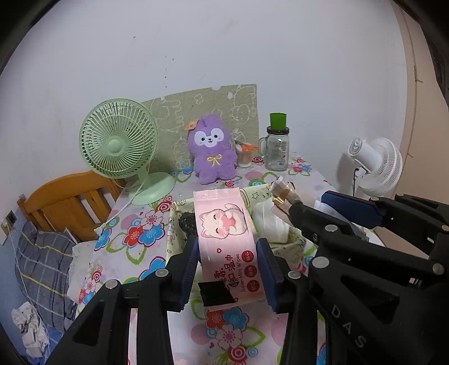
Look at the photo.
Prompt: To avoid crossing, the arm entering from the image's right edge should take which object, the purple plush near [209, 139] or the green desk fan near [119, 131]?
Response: The purple plush.

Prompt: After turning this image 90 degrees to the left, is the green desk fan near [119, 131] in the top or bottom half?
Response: Bottom.

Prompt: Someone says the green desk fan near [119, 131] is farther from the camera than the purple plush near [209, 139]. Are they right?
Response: No.

